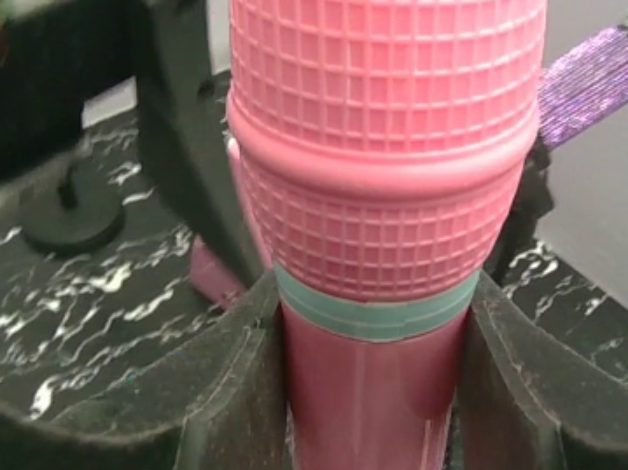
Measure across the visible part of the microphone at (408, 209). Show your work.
Actual size ~ 3.8 cm
Opposite edges: (249, 207), (506, 211)
Size in pixels = sqrt((506 - 249)**2 + (211 - 207)**2) = 257 px
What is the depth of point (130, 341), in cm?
66.6
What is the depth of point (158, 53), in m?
0.209
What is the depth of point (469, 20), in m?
0.079
